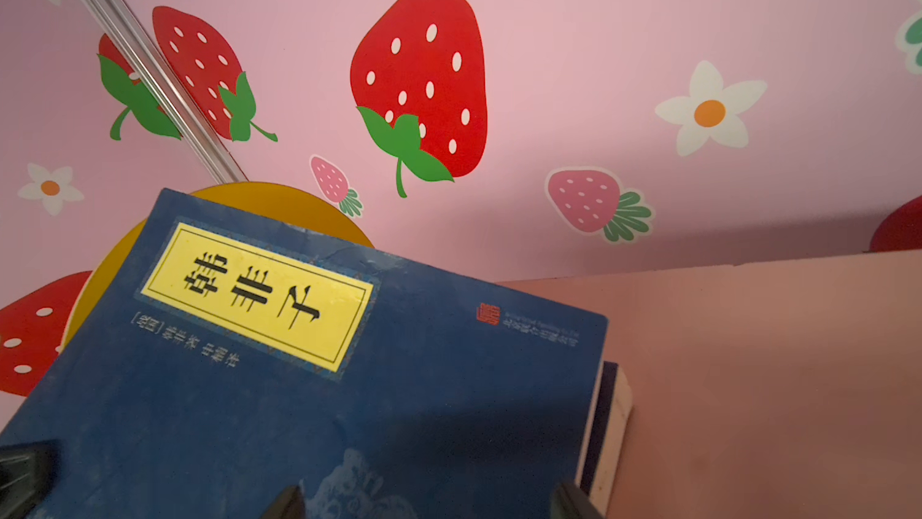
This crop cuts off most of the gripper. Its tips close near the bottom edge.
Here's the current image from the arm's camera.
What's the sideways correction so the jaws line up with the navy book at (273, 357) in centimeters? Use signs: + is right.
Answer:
-5.1
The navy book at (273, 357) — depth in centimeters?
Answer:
13.9
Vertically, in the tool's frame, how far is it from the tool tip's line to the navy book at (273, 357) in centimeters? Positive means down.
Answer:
-0.1
